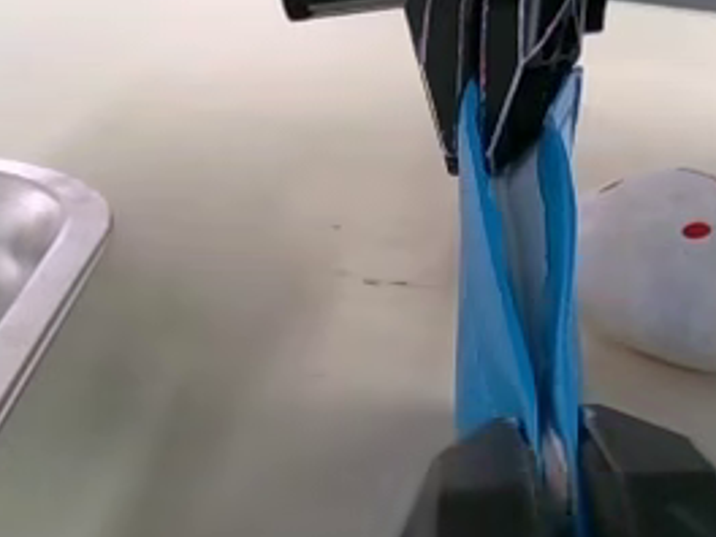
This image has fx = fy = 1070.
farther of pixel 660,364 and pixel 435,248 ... pixel 435,248
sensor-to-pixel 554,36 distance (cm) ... 20
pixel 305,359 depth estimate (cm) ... 27
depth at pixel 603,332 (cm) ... 28
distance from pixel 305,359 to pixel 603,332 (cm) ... 8
